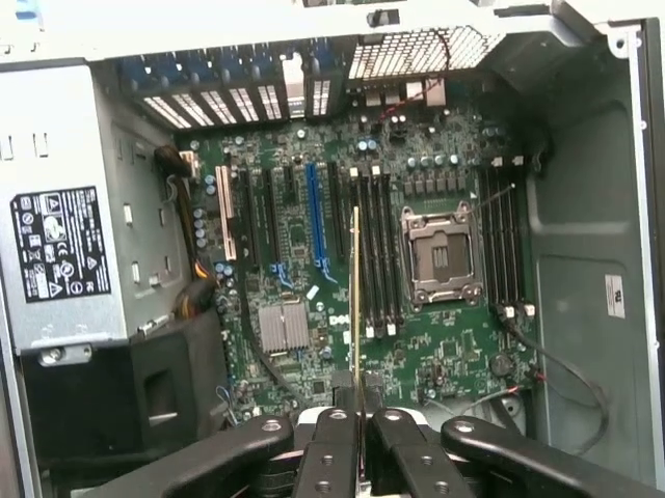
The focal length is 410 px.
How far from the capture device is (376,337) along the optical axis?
0.395m

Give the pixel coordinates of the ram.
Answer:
(357, 292)

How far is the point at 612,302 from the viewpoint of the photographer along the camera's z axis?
0.297 m

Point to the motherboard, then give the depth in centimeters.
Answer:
(436, 354), 39.9 centimeters

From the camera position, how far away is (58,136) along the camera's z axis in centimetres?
23.3

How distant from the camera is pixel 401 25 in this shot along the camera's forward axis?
9.31 inches

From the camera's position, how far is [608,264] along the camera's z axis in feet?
0.976

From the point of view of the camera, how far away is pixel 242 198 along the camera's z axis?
0.380m

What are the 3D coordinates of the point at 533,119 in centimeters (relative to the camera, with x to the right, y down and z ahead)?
(18.4, -12.2, 36.9)

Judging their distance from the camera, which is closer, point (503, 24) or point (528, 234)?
point (503, 24)

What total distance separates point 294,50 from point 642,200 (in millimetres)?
239

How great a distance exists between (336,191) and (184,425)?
0.229m

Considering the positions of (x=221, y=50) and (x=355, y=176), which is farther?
(x=355, y=176)

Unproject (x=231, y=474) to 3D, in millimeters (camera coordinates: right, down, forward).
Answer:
(-22, 48, 88)

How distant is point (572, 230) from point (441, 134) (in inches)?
5.68

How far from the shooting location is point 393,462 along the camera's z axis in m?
0.088

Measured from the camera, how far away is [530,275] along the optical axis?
0.398 metres

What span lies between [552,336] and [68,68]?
43.0 centimetres

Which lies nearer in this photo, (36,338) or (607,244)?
(36,338)
